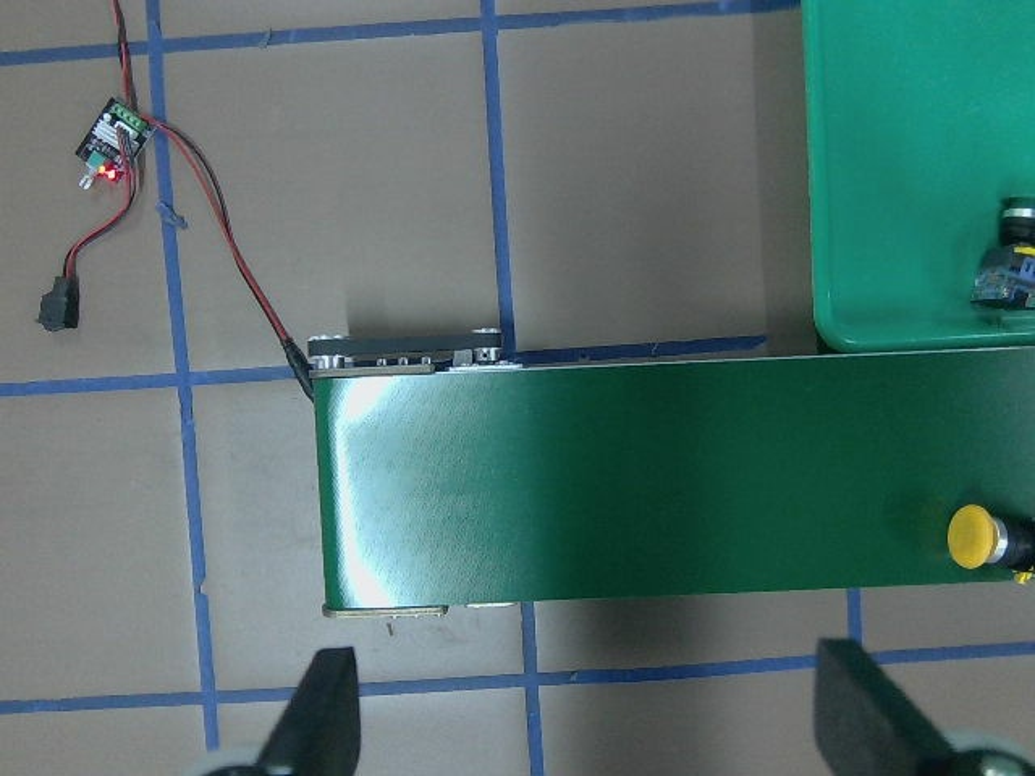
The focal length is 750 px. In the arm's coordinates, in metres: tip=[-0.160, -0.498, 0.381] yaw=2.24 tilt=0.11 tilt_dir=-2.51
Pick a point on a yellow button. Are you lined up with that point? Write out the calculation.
Yellow button: at (972, 529)
Going straight down, the gripper lands at: (544, 479)
Gap right in the picture ≈ 0.260 m
Gap up in the picture ≈ -0.034 m
Picture right, in the arm's axes = (cos(yaw), sin(yaw)) = (cos(2.24), sin(2.24)) = (-0.620, 0.784)
Picture up, in the arm's axes = (-sin(yaw), cos(yaw)) = (-0.784, -0.620)
Move = gap right · picture right + gap up · picture up = 0.260 · (-0.620, 0.784) + (-0.034) · (-0.784, -0.620) = (-0.135, 0.225) m
New position = tip + move = (-0.160, -0.498) + (-0.135, 0.225) = (-0.295, -0.273) m
Length of the move = √((-0.135)² + 0.225²) = 0.262 m
Lined up (within 0.02 m)? 0.262 ≥ 0.02, so no
